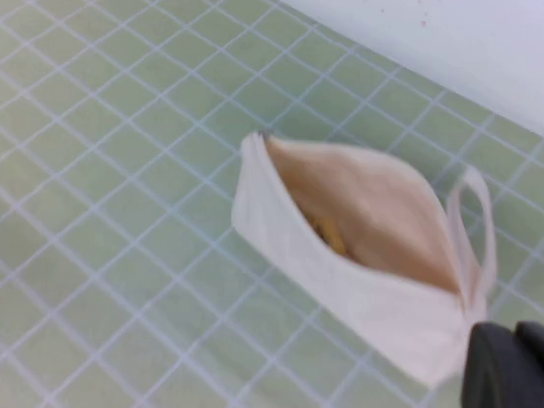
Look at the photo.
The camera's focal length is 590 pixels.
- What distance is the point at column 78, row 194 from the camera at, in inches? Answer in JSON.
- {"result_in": 20.1}
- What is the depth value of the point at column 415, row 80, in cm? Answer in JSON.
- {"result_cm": 58.5}
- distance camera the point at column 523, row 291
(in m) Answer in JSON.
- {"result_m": 0.467}
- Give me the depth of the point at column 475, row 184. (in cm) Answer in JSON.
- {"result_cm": 51.7}
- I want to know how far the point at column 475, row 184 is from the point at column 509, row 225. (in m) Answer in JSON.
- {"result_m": 0.045}
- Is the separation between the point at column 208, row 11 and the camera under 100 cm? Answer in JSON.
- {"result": true}
